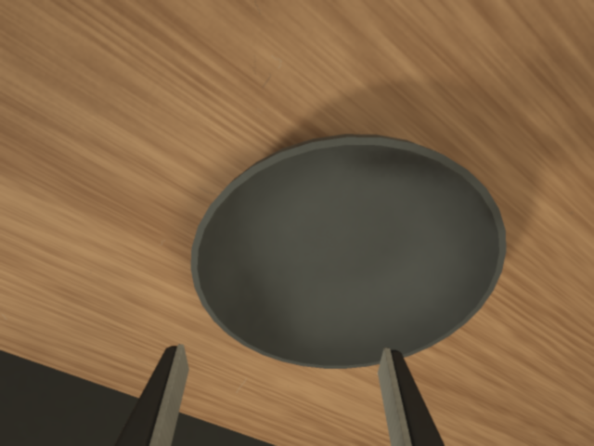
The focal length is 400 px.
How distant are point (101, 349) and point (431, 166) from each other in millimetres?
250

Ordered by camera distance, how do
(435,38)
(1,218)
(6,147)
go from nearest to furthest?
(435,38), (6,147), (1,218)

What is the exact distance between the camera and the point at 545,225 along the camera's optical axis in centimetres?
21.4

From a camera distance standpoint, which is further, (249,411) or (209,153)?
(249,411)

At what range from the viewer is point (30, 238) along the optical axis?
0.218 metres

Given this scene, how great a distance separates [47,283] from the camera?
0.785 ft

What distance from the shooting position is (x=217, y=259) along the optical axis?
0.198 meters

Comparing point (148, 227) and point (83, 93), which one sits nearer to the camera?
point (83, 93)

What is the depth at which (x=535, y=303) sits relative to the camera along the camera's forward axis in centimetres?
25.2

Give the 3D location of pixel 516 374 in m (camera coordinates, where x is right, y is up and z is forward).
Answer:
(0.166, -0.115, 0.299)

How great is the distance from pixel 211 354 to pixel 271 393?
0.066m

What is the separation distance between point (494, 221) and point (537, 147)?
5.0cm

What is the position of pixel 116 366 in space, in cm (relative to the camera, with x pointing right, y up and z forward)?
(-13.2, -10.5, 29.1)

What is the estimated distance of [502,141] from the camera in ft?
0.607

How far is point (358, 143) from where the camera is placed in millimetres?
145

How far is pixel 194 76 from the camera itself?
6.56 inches

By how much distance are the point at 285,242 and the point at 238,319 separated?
49 mm
